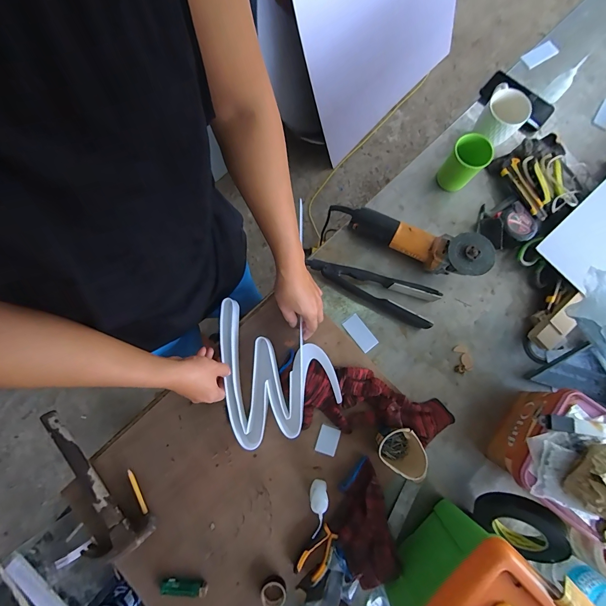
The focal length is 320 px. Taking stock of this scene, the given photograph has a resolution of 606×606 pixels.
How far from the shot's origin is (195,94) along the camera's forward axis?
26.1 cm

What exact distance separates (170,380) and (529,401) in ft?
2.138

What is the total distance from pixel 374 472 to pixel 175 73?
25.26 inches

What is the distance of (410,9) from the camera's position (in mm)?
1342

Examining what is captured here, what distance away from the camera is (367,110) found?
1516 mm

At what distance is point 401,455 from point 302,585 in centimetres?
29.1

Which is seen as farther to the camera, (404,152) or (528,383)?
(404,152)

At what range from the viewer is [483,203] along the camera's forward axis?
72.0 cm

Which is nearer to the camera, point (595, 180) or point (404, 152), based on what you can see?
point (595, 180)

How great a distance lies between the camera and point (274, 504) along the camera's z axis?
596 mm

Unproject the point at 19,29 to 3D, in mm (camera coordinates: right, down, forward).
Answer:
(-150, -144, 168)

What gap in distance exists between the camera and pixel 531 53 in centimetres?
79.1

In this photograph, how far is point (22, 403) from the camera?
1347 millimetres

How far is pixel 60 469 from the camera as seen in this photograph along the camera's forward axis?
1.272 m

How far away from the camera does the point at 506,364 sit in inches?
26.25

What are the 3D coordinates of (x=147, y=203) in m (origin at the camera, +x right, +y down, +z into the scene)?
(-0.154, -0.099, 0.315)

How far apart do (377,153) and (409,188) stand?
91.7 centimetres

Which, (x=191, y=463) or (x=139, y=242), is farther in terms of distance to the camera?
(x=191, y=463)

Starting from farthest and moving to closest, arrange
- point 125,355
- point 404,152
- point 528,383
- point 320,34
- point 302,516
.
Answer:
point 404,152 > point 320,34 > point 528,383 > point 302,516 > point 125,355

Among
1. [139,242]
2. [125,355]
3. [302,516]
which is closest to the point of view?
[139,242]

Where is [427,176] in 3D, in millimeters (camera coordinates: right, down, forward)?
(287, -290, 731)

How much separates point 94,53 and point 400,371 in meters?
0.646

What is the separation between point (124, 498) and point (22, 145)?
23.99 inches
